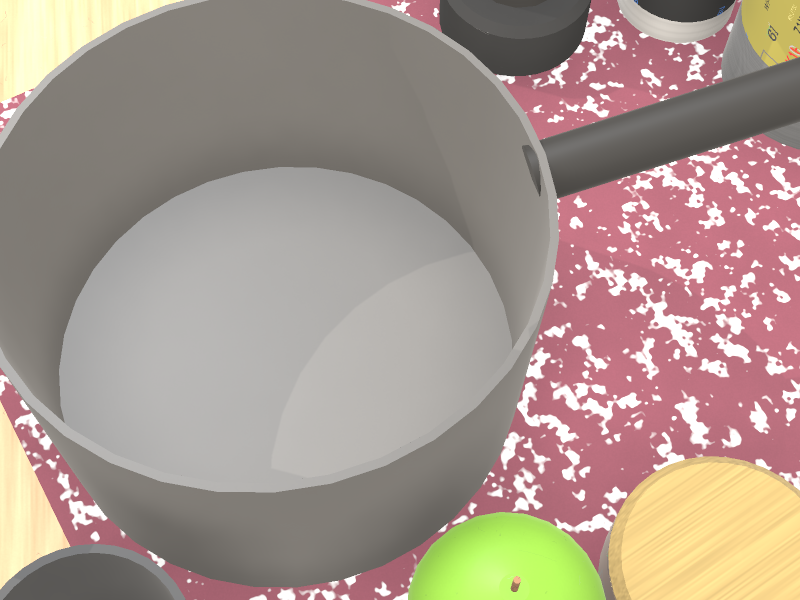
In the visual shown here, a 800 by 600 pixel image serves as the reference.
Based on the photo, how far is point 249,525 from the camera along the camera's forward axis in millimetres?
422

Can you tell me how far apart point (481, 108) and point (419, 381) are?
4.64 inches

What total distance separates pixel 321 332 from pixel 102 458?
160 mm

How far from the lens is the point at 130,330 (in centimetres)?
54.1

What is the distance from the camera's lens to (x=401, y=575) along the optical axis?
496mm

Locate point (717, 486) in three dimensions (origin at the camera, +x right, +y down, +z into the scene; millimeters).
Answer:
(118, 69, 477)

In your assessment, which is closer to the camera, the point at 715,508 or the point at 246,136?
the point at 715,508

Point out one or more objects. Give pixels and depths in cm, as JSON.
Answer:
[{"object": "pot", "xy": [297, 271], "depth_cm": 55.5}]

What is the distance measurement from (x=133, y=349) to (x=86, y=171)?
7.7 centimetres

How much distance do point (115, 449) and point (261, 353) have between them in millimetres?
71

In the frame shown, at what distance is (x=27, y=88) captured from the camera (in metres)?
0.606

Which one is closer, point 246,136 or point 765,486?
point 765,486

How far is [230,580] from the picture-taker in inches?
19.34

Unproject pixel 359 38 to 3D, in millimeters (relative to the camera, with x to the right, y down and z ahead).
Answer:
(-16, -101, 498)

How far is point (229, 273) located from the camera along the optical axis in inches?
21.81

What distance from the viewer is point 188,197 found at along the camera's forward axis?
22.52 inches

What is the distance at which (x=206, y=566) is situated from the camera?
0.478 metres

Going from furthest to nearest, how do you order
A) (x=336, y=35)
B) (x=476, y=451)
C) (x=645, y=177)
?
(x=645, y=177) → (x=336, y=35) → (x=476, y=451)
